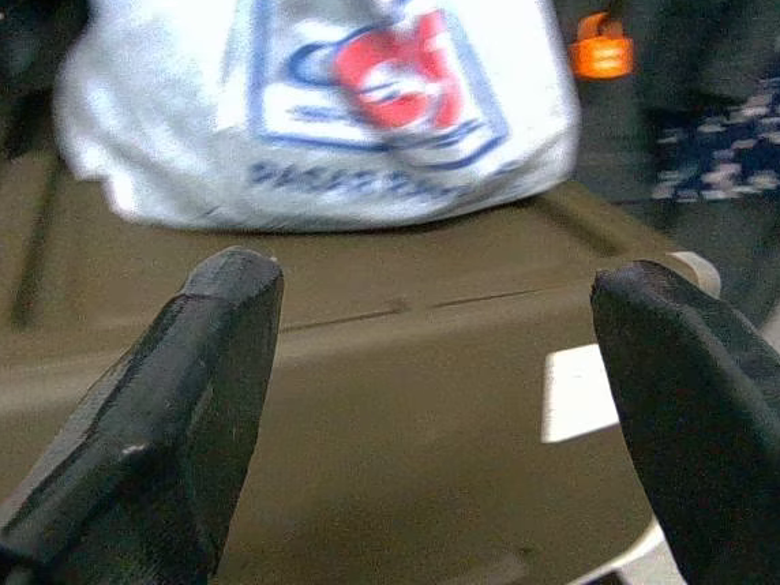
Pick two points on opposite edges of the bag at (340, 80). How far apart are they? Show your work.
Actual span ≈ 33.2 cm
Opposite edges: (60, 80), (570, 80)
Span in the image = 570 - 60 = 510 px
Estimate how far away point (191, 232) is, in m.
0.324
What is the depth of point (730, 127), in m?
0.798
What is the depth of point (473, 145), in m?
0.327
